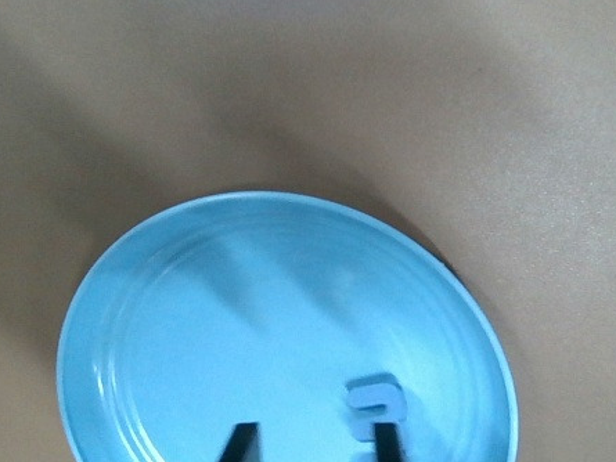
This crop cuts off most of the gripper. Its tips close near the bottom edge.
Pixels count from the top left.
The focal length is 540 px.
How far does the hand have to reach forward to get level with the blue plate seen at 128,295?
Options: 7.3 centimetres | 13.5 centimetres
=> 7.3 centimetres
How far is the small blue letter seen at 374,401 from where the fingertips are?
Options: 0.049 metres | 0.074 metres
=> 0.074 metres
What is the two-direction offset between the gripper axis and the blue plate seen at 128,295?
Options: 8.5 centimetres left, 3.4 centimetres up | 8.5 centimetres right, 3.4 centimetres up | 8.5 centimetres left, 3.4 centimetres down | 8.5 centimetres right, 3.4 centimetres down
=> 8.5 centimetres left, 3.4 centimetres up
